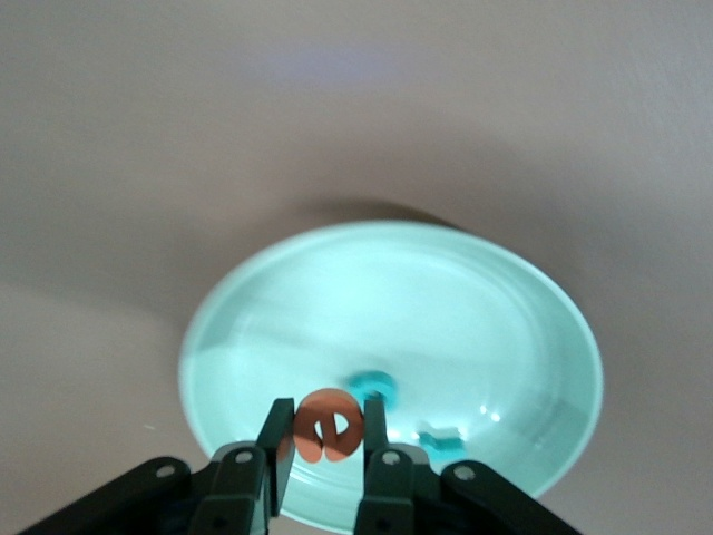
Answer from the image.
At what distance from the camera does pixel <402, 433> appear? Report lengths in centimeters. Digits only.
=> 24.5
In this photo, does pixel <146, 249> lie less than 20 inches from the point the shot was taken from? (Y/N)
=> Y
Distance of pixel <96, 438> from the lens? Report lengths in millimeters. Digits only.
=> 268
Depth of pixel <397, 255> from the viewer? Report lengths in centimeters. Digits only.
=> 19.1
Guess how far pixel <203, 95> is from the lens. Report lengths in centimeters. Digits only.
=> 17.3
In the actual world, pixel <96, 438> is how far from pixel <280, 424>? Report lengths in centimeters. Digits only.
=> 19.8
